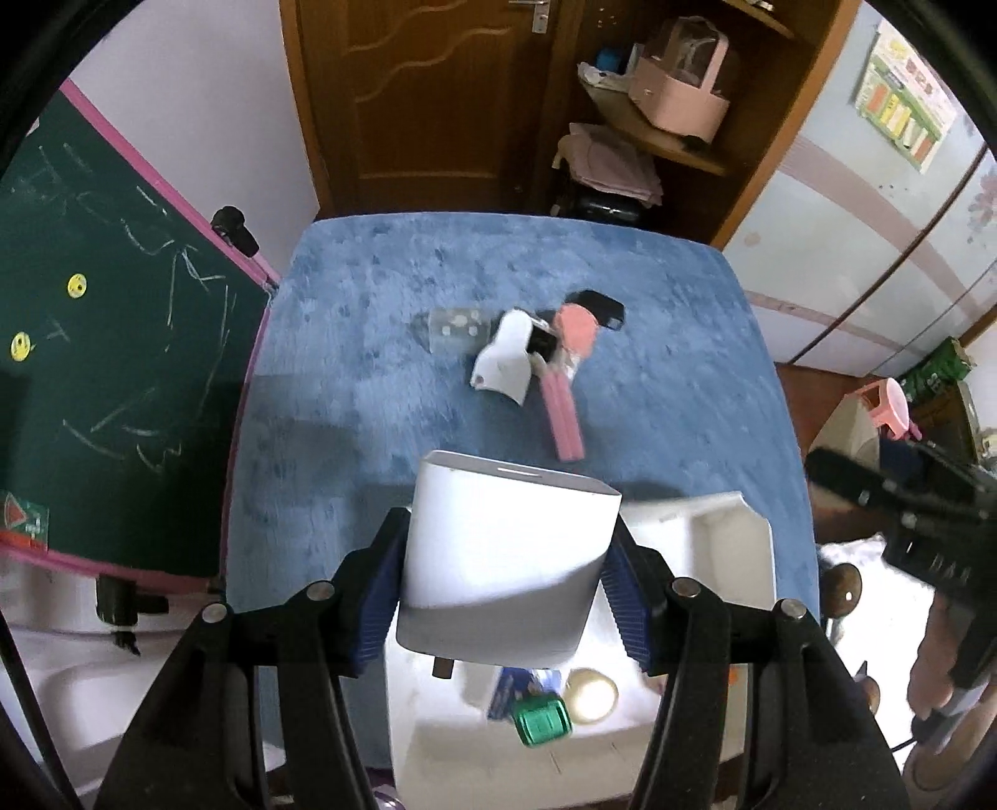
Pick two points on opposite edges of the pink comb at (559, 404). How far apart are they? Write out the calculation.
Actual size ≈ 9.0 cm
Edges: (549, 365), (575, 460)
Size in the image = sqrt((575 - 549)^2 + (460 - 365)^2) = 98 px
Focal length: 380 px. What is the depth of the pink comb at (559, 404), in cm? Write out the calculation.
Depth = focal length * actual size / size in the image = 380 * 9.0 / 98 = 34.9 cm
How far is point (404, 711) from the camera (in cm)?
22.2
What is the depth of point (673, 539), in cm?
33.3
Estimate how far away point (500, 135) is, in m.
1.06
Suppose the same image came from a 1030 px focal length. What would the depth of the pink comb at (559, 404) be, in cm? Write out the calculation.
Depth = focal length * actual size / size in the image = 1030 * 9.0 / 98 = 94.6 cm
